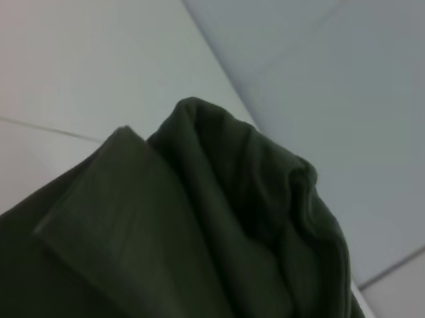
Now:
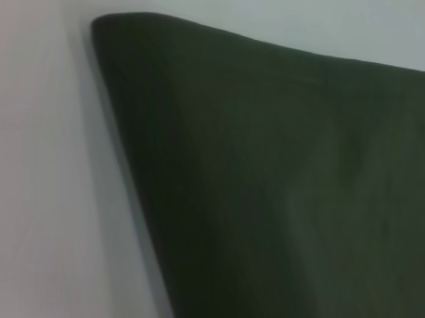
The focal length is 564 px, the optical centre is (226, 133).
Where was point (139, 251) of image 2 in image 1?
out of view
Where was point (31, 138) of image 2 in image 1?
out of view
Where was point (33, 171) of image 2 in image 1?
out of view
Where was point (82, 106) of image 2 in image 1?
out of view
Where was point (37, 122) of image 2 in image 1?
out of view
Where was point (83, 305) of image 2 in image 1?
out of view
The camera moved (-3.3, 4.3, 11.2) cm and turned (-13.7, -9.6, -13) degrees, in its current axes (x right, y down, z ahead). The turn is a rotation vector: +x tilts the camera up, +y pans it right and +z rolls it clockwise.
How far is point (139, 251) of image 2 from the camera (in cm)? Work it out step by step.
In image 1: out of view, so can't triangulate
Depth ≈ 19.0 cm
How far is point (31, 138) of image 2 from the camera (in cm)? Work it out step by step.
In image 1: out of view, so can't triangulate
Depth ≈ 17.1 cm
